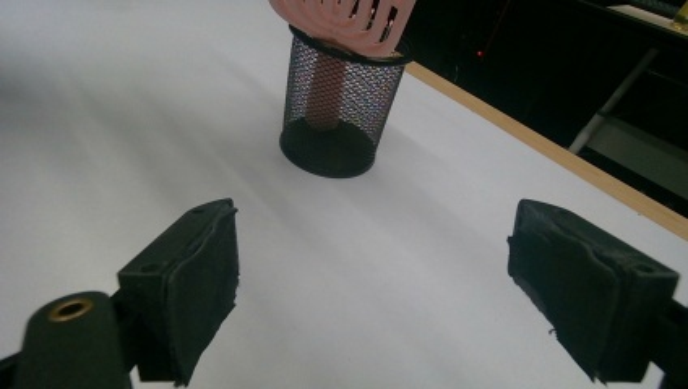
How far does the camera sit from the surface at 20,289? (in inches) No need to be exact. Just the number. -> 6
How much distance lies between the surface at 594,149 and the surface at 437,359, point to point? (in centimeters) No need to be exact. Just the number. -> 164
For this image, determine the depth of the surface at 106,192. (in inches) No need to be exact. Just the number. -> 9
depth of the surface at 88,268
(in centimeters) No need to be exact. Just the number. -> 18
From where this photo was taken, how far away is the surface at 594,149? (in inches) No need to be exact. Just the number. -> 57
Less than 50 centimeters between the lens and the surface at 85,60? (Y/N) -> Y
